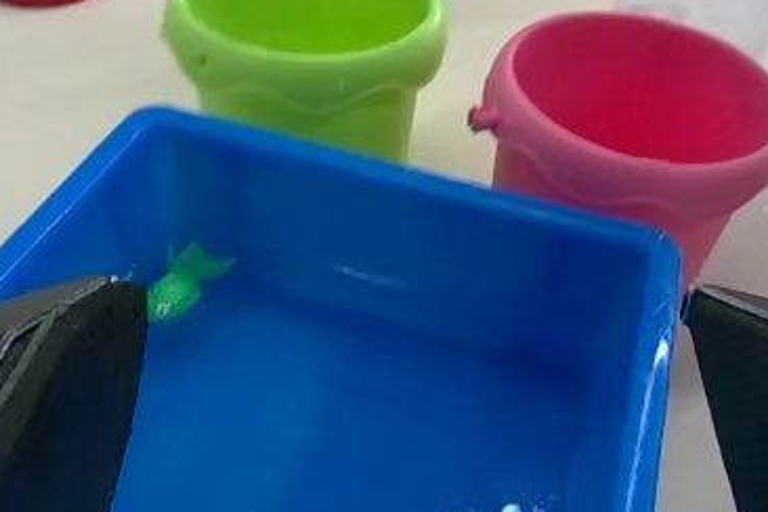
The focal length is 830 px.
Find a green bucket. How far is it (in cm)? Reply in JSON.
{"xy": [296, 68], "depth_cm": 31.0}
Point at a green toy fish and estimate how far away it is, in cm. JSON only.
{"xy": [175, 294], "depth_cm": 30.7}
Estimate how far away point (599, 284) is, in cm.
26.8
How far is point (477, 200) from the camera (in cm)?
27.1
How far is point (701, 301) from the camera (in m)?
0.095
